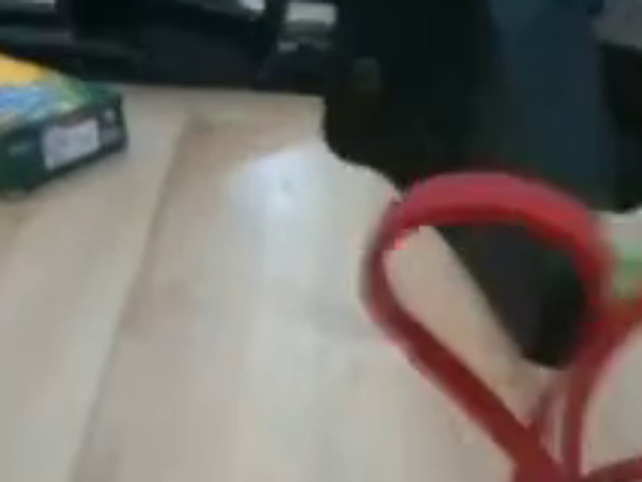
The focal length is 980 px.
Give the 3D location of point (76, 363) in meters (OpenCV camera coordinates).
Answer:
(-0.075, 0.039, 0.319)

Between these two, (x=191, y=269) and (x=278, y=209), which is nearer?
(x=191, y=269)

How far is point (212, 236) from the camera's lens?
0.396 meters

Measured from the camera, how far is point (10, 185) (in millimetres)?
420

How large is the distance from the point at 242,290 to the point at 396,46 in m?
0.227

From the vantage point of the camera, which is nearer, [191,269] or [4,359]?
[4,359]

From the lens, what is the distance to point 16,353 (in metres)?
0.322

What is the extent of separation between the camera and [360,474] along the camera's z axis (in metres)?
0.272

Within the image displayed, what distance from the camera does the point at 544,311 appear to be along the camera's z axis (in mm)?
91

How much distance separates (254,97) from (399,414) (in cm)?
27.5

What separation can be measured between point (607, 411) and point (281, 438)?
10.3 cm

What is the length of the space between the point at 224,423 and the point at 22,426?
0.184ft

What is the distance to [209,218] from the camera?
0.412 meters

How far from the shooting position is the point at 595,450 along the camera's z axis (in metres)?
0.282

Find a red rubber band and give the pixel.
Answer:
[613, 341]

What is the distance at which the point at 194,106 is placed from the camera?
1.710 ft

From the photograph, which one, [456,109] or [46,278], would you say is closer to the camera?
[456,109]

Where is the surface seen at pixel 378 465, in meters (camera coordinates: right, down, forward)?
(0.016, 0.064, 0.275)
